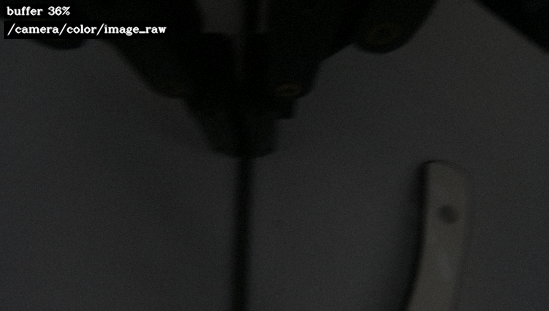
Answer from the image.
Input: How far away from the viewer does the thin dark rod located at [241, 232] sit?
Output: 99 millimetres.
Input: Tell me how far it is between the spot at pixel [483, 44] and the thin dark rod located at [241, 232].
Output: 117 millimetres.
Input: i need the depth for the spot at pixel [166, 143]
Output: 103 millimetres.
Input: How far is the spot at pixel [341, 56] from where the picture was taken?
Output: 108 millimetres.
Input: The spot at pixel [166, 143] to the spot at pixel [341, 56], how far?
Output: 73 millimetres.
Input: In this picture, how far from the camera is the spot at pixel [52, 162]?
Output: 102 millimetres.
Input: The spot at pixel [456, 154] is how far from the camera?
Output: 103 millimetres.
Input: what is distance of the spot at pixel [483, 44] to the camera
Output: 108 millimetres.
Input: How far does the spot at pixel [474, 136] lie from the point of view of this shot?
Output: 104 millimetres.
